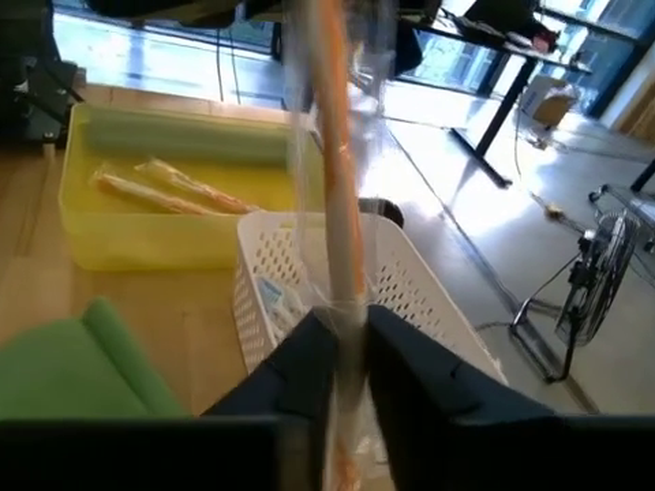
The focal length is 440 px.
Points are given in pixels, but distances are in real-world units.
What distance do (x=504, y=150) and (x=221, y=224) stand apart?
336.7cm

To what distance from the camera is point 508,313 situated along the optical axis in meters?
1.900

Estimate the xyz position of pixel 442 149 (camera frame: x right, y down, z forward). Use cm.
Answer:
(79.4, -66.5, 308.7)

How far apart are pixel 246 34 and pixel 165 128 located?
3107 mm

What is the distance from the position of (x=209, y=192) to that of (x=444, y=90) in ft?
12.992

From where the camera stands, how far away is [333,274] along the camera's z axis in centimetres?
9.6

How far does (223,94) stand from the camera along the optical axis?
264.5cm

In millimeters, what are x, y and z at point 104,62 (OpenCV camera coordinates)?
(-1322, -1086, 2549)

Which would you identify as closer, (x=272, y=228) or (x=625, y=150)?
(x=272, y=228)

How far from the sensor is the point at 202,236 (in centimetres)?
37.1

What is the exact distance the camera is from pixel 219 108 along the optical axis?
640 millimetres

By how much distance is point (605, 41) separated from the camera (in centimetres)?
413.0

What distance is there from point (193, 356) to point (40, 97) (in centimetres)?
35.0

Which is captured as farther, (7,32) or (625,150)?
(625,150)

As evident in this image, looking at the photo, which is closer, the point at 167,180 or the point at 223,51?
the point at 167,180

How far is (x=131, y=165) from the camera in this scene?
0.473 meters

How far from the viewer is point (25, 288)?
12.85 inches

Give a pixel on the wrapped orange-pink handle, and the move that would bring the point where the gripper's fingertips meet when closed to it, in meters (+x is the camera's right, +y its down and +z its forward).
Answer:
(343,307), offset (-0.003, -0.005, -0.015)
